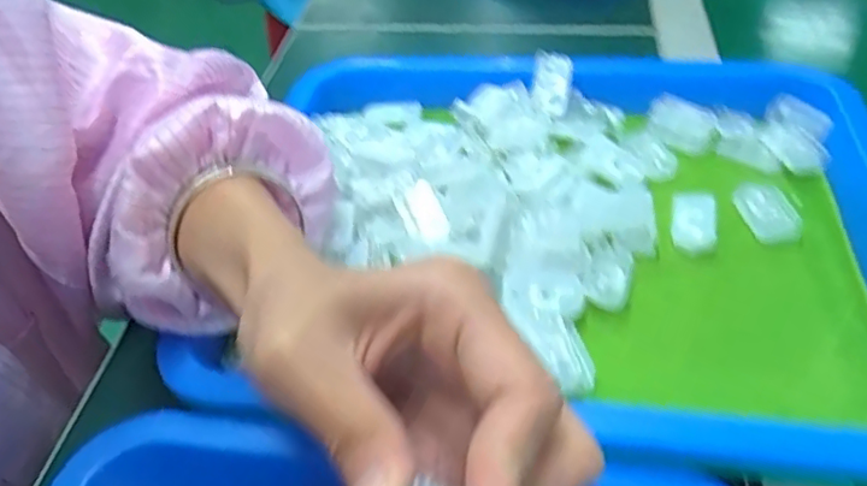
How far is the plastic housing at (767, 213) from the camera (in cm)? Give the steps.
Edges: (747, 182), (789, 242)
Real size ≈ 3.8 cm
Size in pixels = √((789 − 747)² + (242 − 182)²) = 73 px
Focal length ≈ 670 px
Distance from the camera = focal length × real size / size in pixels = 670 × 3.8 / 73 = 34.9 cm
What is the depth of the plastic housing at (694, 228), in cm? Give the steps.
Edges: (694, 192), (694, 256)
Real size ≈ 3.3 cm
Size in pixels = 256 − 192 = 64 px
Distance from the camera = focal length × real size / size in pixels = 670 × 3.3 / 64 = 34.5 cm
